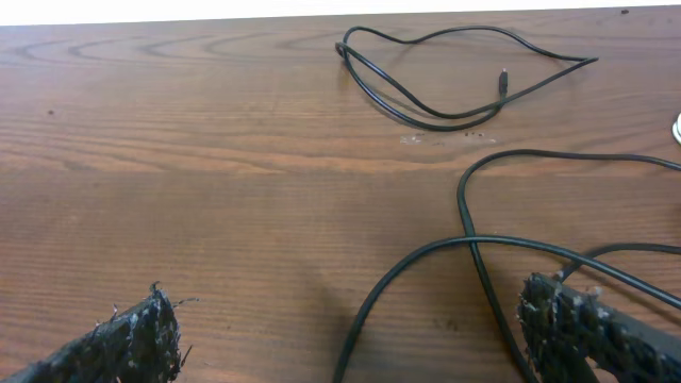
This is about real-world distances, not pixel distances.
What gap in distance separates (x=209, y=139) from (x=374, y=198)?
17.0 centimetres

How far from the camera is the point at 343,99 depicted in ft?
1.19

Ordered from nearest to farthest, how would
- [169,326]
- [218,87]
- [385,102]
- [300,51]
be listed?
[169,326], [385,102], [218,87], [300,51]

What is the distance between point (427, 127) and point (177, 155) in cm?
23.0

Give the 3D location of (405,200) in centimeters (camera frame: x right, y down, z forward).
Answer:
(5.2, 0.8, 26.1)

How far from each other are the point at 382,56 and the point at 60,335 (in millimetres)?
398

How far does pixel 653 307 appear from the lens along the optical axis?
194 millimetres

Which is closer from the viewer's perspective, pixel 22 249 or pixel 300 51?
pixel 22 249

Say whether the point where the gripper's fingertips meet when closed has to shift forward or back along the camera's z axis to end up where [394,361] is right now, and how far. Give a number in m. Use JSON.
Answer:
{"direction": "forward", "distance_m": 0.088}

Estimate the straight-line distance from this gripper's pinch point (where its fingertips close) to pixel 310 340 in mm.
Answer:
111

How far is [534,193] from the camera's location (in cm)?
25.8

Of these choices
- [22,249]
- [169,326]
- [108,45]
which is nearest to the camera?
[169,326]

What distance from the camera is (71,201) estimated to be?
11.00 inches

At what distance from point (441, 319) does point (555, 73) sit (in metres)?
0.28

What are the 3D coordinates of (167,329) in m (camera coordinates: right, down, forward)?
(-0.045, 0.037, 0.091)

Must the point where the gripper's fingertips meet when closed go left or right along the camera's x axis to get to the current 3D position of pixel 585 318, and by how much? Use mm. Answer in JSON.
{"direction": "right", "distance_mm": 50}

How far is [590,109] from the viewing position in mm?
327

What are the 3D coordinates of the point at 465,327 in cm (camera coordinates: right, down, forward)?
(7.2, 7.7, 19.3)

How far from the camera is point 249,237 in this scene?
0.804ft

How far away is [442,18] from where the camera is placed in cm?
48.7

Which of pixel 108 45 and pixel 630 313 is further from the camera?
pixel 108 45

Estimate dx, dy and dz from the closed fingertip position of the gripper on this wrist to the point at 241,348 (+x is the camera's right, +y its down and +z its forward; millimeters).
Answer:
(-54, 54, 98)

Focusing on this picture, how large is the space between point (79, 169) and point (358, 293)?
0.900ft

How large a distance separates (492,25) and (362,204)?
0.37 meters

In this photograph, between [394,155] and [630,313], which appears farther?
[394,155]

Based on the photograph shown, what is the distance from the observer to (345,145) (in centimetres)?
31.0

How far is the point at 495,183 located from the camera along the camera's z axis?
0.27 meters
